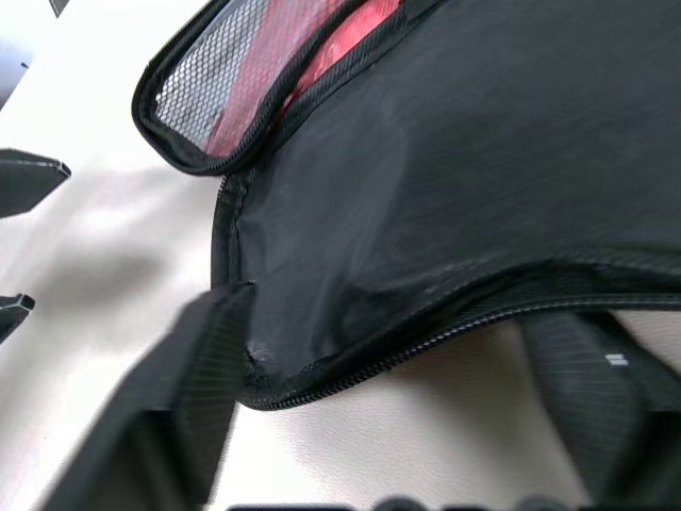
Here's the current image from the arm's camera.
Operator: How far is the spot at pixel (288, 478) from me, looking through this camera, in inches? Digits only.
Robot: 4.7
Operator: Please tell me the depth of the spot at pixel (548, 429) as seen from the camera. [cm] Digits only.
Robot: 9.3
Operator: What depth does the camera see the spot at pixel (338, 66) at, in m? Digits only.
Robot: 0.178
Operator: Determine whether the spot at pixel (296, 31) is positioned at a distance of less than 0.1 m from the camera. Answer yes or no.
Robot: no
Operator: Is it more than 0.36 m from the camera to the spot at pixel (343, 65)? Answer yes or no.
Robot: no
